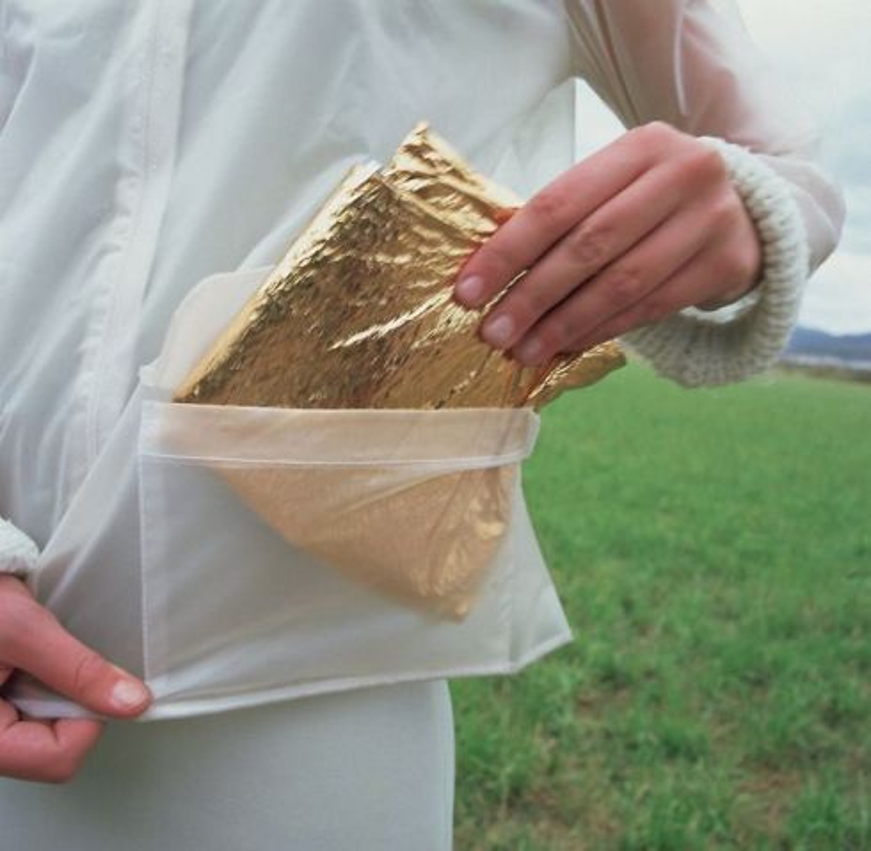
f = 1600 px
For my lab report, what is the width of the white pocket at (327, 546)? Tell me briefly. -> For the white pocket at (327, 546), the width is 155 millimeters.
Along its longest axis, how long is the knitted cuff at (763, 304)? Use a full sentence. -> Along its longest axis, the knitted cuff at (763, 304) measures 97 millimeters.
Estimate the camera's range to the white pocket at (327, 546). Use a full sentence. -> The z-distance from the camera to the white pocket at (327, 546) is 650 millimeters.
From where this photo was taken, how far away is the crumpled gold foil at (384, 359)? Use a full sentence. -> The photo places the crumpled gold foil at (384, 359) at a depth of 634 millimeters.
